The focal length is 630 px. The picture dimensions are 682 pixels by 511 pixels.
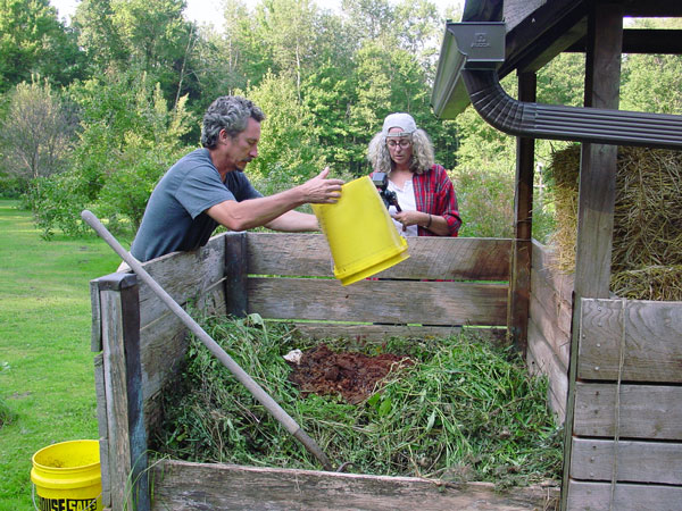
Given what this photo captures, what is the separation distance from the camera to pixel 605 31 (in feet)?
6.57

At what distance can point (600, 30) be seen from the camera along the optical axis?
2.01 metres

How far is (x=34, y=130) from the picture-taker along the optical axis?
1125 inches

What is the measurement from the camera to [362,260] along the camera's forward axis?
2762mm

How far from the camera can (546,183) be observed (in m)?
3.09

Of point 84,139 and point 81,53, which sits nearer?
point 84,139

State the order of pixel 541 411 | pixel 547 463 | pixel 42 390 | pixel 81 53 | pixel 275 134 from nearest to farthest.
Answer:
pixel 547 463 → pixel 541 411 → pixel 42 390 → pixel 275 134 → pixel 81 53

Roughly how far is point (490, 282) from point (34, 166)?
28852 millimetres

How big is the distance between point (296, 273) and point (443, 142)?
33.6 meters

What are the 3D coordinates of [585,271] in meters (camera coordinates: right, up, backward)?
(0.82, -0.06, -2.12)

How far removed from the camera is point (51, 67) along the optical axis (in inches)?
1866

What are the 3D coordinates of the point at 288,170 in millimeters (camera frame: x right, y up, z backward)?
(-949, 1520, -11320)

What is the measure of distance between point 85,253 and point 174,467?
14.6 metres

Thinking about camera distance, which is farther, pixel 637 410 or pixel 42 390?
pixel 42 390

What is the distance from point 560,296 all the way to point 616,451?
2.76ft

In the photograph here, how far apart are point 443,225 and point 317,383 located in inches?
55.4

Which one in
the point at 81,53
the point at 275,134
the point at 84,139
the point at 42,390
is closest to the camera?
the point at 42,390

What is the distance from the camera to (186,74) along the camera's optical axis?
46.0 metres

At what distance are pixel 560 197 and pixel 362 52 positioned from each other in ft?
127

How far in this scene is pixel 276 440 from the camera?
2590mm

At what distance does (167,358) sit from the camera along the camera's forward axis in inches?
105

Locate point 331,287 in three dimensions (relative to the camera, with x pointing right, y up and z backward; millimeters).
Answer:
(-60, -200, -3885)

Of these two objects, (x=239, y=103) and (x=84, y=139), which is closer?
(x=239, y=103)
